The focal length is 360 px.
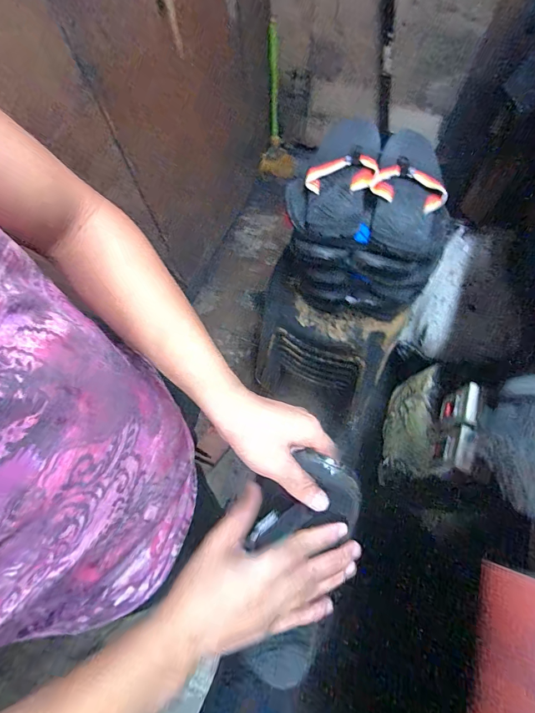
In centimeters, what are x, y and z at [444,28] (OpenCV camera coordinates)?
(41.4, -76.6, 69.5)

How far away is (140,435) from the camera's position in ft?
1.150

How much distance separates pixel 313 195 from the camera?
536 mm

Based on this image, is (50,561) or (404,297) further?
(404,297)

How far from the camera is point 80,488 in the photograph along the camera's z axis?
285 mm

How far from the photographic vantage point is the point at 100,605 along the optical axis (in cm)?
43.0

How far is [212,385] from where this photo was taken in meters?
0.333

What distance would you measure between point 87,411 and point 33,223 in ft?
0.507

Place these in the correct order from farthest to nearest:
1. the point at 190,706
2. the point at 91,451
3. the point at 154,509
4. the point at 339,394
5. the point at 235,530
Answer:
1. the point at 190,706
2. the point at 339,394
3. the point at 154,509
4. the point at 235,530
5. the point at 91,451

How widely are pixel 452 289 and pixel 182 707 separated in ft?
3.767

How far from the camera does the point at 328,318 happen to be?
706 millimetres

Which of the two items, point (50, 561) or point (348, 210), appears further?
point (348, 210)

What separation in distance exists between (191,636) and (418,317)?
73.5cm

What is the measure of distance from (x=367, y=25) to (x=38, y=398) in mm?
1230

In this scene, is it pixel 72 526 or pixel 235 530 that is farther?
pixel 235 530

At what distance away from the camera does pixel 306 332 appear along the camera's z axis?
73.6cm

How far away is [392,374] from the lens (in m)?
0.900

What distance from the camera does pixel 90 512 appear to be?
30.3 cm

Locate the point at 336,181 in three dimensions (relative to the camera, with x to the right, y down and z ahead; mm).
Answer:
(111, -283, 528)

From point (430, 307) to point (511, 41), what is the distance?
50.5 centimetres

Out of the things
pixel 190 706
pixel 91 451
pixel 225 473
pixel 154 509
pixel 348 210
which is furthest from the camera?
pixel 190 706

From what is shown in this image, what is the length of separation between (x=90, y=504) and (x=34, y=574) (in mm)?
50

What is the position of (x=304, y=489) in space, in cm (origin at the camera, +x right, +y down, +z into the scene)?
(3.5, 10.8, 32.3)
